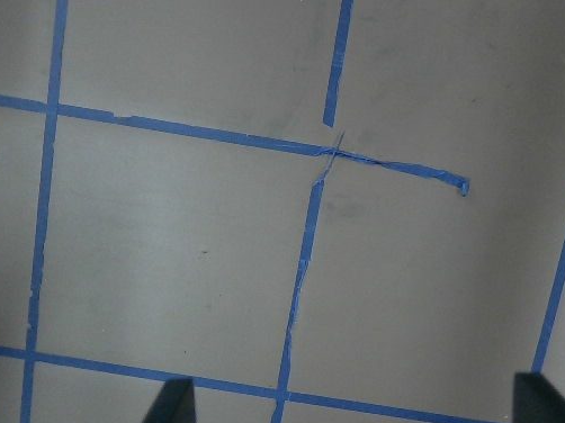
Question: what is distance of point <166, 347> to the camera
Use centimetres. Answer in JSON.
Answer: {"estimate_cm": 50.8}

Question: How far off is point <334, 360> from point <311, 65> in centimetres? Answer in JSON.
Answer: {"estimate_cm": 27.5}

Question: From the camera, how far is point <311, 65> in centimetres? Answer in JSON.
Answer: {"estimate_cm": 45.4}

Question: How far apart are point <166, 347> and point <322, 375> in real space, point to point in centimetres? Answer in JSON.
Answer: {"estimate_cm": 15.2}

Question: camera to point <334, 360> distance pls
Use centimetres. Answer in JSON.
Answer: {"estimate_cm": 50.1}

